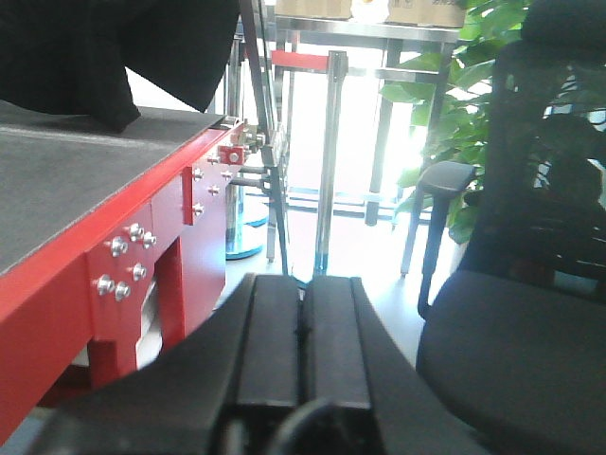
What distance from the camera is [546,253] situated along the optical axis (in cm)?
105.4

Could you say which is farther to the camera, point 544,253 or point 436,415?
point 544,253

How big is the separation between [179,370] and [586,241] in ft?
3.773

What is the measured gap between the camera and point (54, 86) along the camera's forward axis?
2.473ft

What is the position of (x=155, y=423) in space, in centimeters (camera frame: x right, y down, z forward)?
(-1.8, 2.8, 6.1)

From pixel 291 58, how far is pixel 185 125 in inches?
34.16

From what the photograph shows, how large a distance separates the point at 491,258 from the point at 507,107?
34.3 centimetres

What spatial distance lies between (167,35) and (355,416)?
793 millimetres

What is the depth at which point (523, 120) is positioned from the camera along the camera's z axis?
3.353ft

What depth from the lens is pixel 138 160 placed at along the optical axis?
64.5 centimetres

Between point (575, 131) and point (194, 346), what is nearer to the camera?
point (194, 346)

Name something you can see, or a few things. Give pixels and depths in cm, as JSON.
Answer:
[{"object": "red-framed counter", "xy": [58, 181], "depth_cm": 54.7}]

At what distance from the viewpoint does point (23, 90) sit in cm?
75.4

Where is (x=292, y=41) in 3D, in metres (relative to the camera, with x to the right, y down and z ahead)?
(-0.008, -0.621, 1.779)

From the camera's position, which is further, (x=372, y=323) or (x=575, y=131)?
(x=575, y=131)

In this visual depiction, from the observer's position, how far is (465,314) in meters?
0.896

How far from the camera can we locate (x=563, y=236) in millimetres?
1035

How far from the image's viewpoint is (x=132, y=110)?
2.551 feet
